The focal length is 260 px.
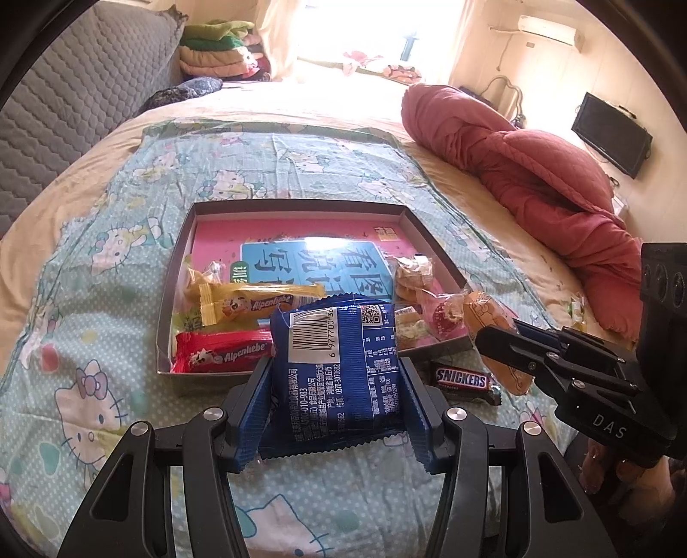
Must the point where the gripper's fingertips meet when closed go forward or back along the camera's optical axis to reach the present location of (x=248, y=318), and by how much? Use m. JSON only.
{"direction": "forward", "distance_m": 0.069}

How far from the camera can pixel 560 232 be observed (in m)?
0.477

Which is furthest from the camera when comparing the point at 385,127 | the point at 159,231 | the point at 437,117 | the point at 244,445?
the point at 385,127

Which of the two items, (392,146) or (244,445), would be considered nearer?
(244,445)

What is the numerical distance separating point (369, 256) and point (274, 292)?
0.154 m

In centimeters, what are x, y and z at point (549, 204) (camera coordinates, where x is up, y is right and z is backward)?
(24.8, 58.1, -52.3)

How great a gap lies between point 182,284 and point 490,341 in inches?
10.27

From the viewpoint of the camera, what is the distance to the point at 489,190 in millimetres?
696

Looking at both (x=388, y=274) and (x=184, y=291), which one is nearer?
(x=184, y=291)

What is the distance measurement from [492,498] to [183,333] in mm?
296

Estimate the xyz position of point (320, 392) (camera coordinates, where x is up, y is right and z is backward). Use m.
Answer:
(-0.038, -0.007, -0.098)

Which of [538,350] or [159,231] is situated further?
[159,231]

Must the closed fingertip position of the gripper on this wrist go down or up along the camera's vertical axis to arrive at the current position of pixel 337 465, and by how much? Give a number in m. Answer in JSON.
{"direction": "down", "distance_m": 0.088}

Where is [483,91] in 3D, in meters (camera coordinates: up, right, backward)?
(2.605, 1.861, -2.256)

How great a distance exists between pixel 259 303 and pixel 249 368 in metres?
0.052

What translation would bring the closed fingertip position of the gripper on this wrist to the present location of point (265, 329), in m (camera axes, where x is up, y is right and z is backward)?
(0.008, -0.056, -0.070)

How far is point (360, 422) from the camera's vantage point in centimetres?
9.6

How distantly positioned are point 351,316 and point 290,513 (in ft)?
0.460

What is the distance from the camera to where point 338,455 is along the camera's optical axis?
169mm

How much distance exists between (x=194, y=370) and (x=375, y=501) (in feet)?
0.522

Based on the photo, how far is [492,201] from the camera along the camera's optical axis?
25.01 inches

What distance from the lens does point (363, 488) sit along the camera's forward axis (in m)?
0.153

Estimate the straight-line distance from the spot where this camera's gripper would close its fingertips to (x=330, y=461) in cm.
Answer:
9.2

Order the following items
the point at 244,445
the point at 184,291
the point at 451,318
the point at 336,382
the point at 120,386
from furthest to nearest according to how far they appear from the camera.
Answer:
the point at 451,318 > the point at 184,291 > the point at 120,386 > the point at 336,382 > the point at 244,445

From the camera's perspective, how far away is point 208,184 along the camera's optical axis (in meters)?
0.365

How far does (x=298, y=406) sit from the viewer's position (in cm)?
9.5

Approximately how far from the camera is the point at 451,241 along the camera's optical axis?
41.3cm
